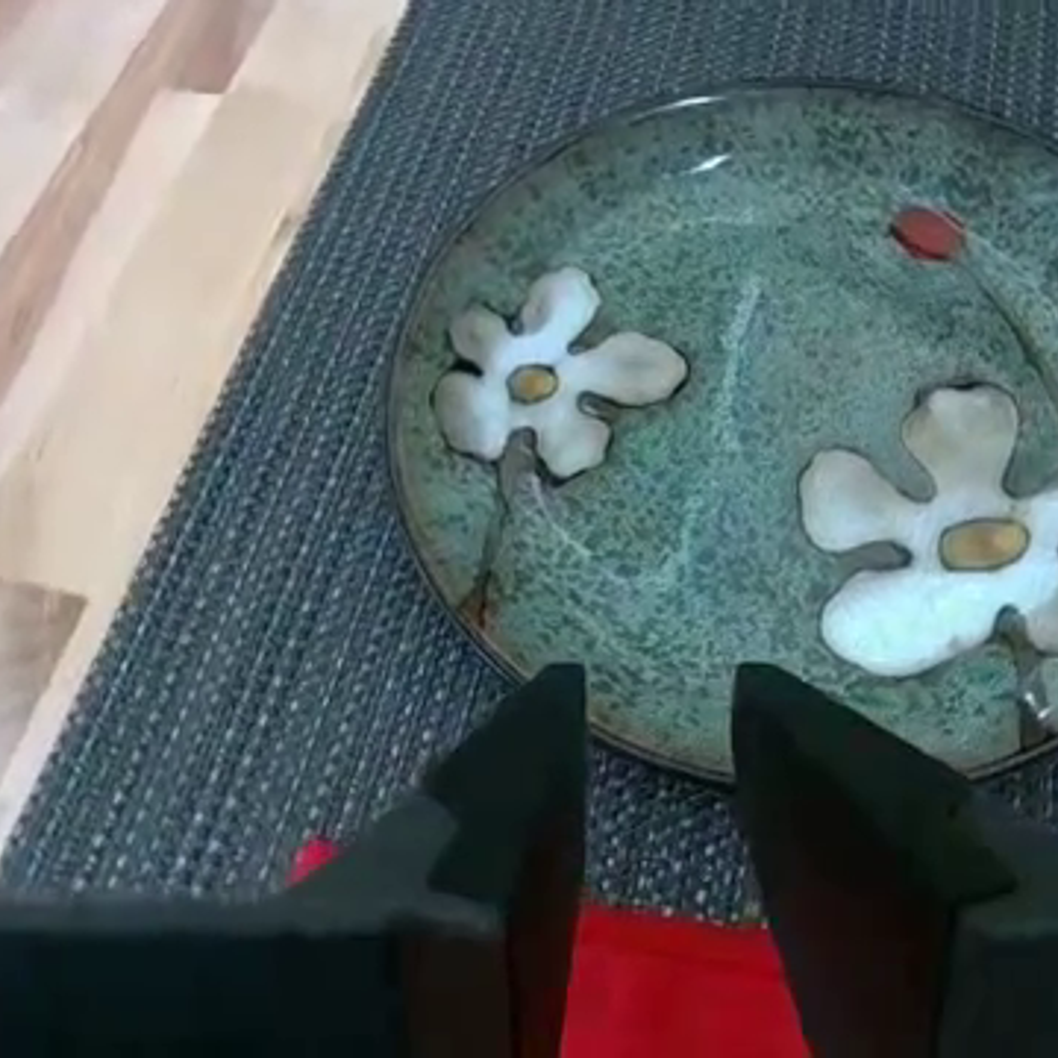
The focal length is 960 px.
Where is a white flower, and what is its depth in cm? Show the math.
Position in the image: (636, 377)
Edge pixels: (474, 309), (607, 442)
Size in pixels = √((607 - 474)² + (442 - 309)²) = 188 px
Physical size ≈ 3.3 cm
Distance = focal length × physical size / size in pixels = 960 × 3.3 / 188 = 16.9 cm
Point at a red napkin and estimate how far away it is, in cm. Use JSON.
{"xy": [674, 985], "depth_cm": 18.9}
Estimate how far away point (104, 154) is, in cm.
32.2
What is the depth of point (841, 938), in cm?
7.5
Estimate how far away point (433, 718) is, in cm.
22.5
